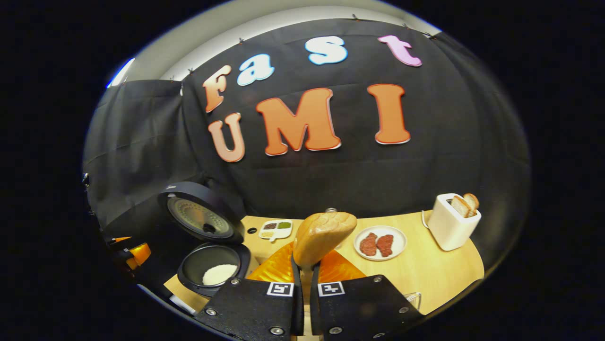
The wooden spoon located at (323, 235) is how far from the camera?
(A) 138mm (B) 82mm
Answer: (B)
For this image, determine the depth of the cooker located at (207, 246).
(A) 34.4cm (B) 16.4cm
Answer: (A)
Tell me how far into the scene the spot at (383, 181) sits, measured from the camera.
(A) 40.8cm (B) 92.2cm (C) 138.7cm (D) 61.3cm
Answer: (D)
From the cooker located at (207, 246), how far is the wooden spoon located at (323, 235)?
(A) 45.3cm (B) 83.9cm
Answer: (A)
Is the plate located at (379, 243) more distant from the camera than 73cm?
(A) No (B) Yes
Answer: (A)
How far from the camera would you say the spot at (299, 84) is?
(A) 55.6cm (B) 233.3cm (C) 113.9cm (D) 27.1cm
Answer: (A)
